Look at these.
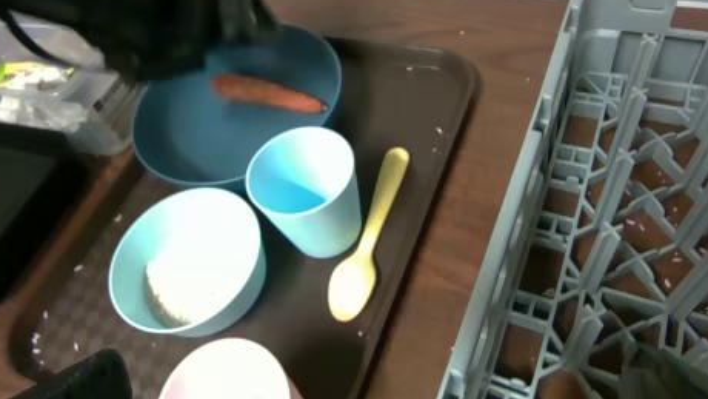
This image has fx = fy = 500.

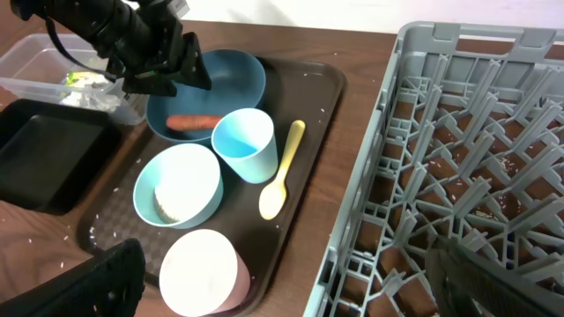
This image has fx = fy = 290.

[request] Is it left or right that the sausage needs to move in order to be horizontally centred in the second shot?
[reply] right
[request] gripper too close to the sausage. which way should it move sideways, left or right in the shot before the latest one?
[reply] right
